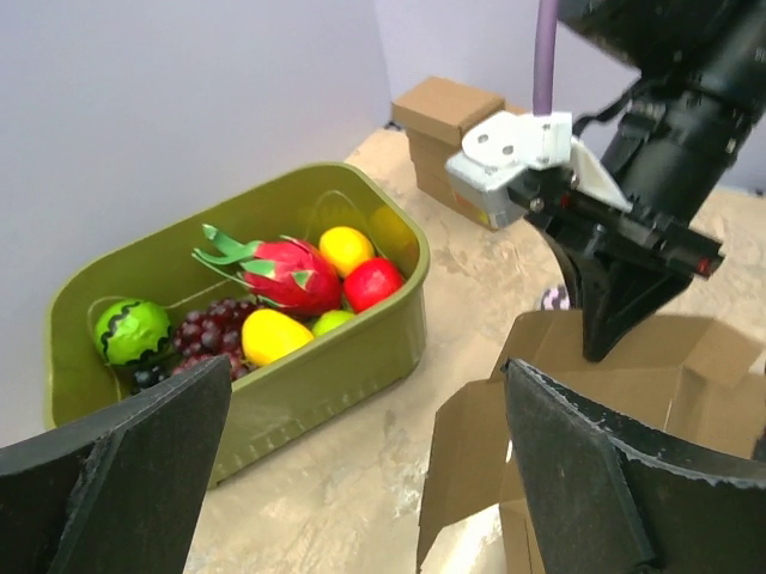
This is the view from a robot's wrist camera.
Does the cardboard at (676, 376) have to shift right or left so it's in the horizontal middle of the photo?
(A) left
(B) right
A
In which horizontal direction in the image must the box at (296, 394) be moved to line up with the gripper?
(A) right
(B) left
A
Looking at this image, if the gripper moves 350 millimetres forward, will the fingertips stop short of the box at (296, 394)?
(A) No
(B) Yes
A
